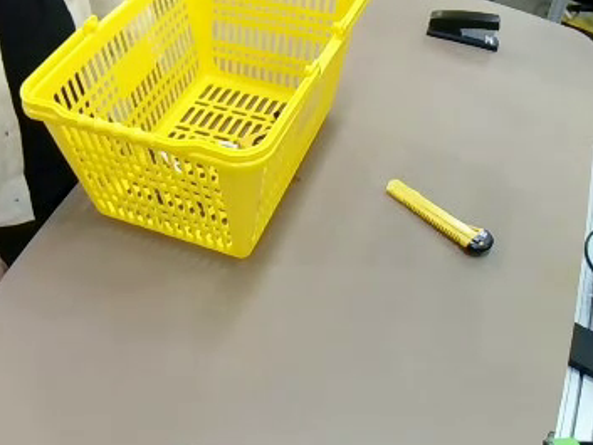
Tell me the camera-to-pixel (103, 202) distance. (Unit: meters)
0.631
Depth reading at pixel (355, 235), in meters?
0.672
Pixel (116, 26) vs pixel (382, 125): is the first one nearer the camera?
yes
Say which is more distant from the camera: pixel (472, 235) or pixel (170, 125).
pixel (170, 125)
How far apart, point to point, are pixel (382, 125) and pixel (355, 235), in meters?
0.196
